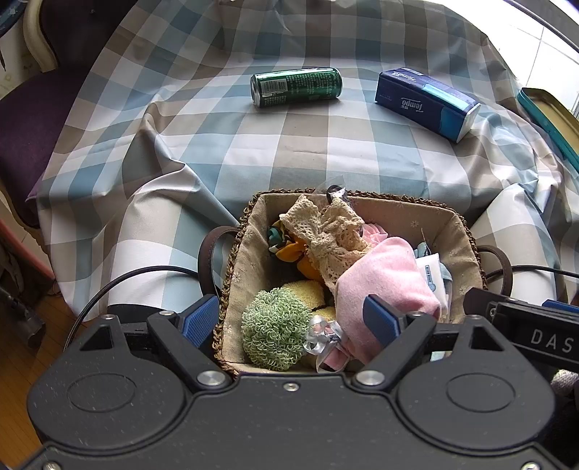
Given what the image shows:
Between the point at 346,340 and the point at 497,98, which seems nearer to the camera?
the point at 346,340

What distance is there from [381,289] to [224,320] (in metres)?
0.121

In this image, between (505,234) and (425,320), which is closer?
(425,320)

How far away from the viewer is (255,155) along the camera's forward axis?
1.066 ft

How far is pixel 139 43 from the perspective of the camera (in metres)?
0.427

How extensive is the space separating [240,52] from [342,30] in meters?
0.265

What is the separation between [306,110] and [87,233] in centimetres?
39.1

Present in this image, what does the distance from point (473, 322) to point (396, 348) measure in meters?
0.033

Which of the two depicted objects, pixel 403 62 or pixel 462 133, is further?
pixel 403 62

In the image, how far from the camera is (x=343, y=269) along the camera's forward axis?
0.782 feet

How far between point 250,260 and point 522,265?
286 millimetres

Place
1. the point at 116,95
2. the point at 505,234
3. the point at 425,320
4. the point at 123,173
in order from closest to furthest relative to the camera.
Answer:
the point at 425,320, the point at 505,234, the point at 123,173, the point at 116,95

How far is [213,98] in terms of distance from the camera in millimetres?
434

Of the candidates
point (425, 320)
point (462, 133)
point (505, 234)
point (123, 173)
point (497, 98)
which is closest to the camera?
point (425, 320)

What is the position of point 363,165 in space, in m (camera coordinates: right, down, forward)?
(0.087, -0.086, 0.312)

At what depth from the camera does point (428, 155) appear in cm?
32.5

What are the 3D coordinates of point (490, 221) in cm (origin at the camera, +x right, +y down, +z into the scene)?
(24.6, -1.8, 26.9)

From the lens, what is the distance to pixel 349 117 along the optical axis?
0.377m

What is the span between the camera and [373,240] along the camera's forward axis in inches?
10.06

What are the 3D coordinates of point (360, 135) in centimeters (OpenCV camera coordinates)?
(9.4, -13.8, 34.7)

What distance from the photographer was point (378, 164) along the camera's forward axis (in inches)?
12.34

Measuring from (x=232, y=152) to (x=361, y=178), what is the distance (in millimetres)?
165

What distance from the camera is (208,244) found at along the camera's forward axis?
21.2cm
